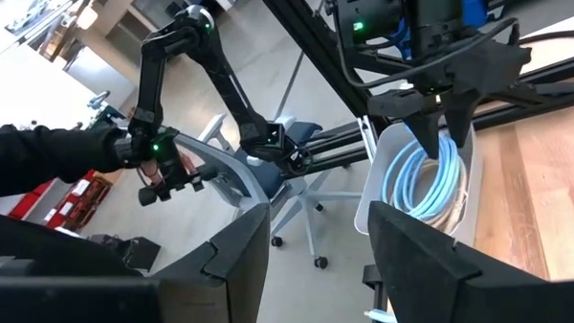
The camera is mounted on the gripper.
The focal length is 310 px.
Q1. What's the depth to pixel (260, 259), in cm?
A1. ~8.5 cm.

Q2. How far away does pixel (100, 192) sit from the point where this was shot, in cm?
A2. ~504.8 cm.

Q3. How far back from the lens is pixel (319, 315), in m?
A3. ~1.425 m.

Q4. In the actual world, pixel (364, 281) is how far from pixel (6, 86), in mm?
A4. ~5727 mm.

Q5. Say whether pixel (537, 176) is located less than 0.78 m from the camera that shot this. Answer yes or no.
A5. Yes.

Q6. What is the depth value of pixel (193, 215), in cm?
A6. ~286.7 cm.

